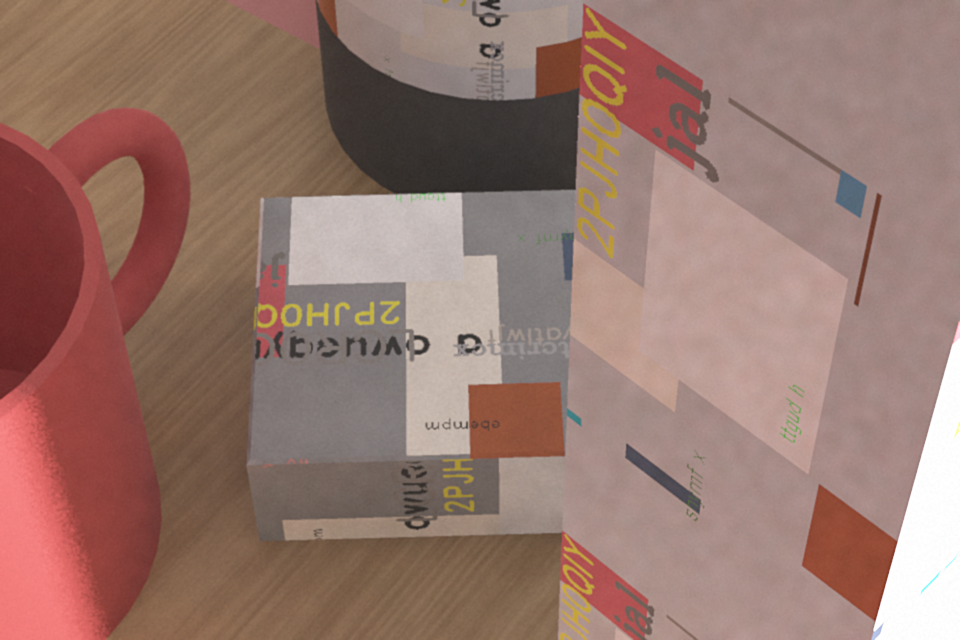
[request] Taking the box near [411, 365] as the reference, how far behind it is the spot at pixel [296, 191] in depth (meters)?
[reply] 0.07
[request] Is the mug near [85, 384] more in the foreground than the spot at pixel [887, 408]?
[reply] nope
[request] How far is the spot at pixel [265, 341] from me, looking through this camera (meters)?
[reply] 0.43
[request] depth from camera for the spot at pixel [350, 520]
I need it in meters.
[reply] 0.43
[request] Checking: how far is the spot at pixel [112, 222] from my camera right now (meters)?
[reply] 0.49
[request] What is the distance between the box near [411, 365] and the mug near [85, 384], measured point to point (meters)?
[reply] 0.08
